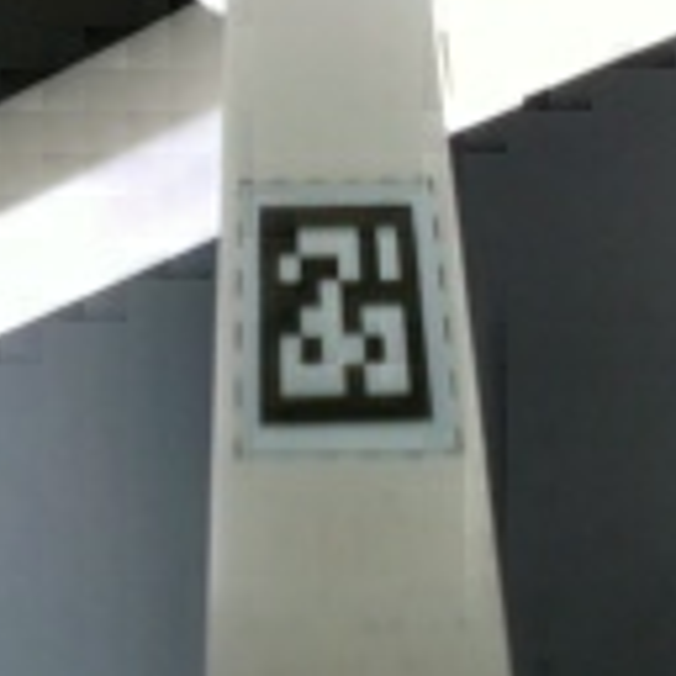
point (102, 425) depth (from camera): 27.5 centimetres.
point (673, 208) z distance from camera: 24.5 centimetres.
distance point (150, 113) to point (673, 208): 14.9 centimetres.
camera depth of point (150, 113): 20.1 centimetres.
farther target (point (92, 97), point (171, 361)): Point (171, 361).
